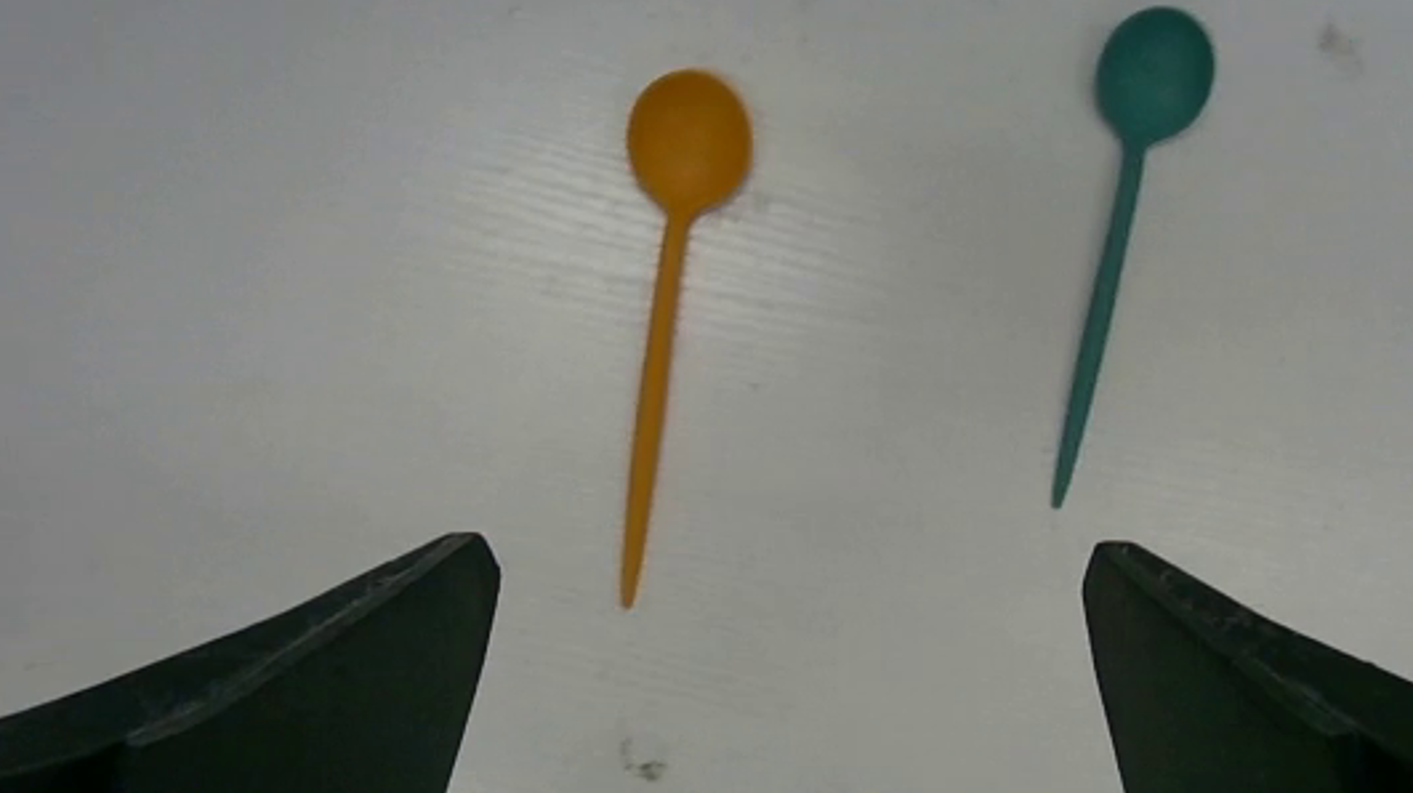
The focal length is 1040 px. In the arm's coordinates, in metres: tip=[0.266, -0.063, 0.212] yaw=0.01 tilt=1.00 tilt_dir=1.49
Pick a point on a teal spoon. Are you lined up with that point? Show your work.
Teal spoon: at (1161, 65)
Where the gripper would land if it went straight down: (731, 562)
Offset right in the image ≈ 0.145 m
Offset up in the image ≈ 0.170 m
Image right, in the arm's axes = (cos(yaw), sin(yaw)) = (cos(0.01), sin(0.01)) = (1.000, 0.010)
Image up, in the arm's axes = (-sin(yaw), cos(yaw)) = (-0.010, 1.000)
Move = offset right × image right + offset up × image up = 0.145 × (1.000, 0.010) + 0.170 × (-0.010, 1.000) = (0.143, 0.171) m
Goal = tip + move = (0.266, -0.063) + (0.143, 0.171) = (0.409, 0.108) m
Distance to move = √(0.143² + 0.171²) = 0.223 m
Lined up (within 0.02 m)? 0.223 ≥ 0.02, so no
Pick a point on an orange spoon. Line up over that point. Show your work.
Orange spoon: at (687, 139)
Where the gripper would land if it went straight down: (731, 562)
Offset right in the image ≈ -0.017 m
Offset up in the image ≈ 0.137 m
Image right, in the arm's axes = (cos(yaw), sin(yaw)) = (cos(0.01), sin(0.01)) = (1.000, 0.010)
Image up, in the arm's axes = (-sin(yaw), cos(yaw)) = (-0.010, 1.000)
Move = offset right × image right + offset up × image up = -0.017 × (1.000, 0.010) + 0.137 × (-0.010, 1.000) = (-0.018, 0.137) m
Goal = tip + move = (0.266, -0.063) + (-0.018, 0.137) = (0.248, 0.074) m
Distance to move = √((-0.018)² + 0.137²) = 0.138 m
Lined up already (within 0.02 m)? 0.138 ≥ 0.02, so no
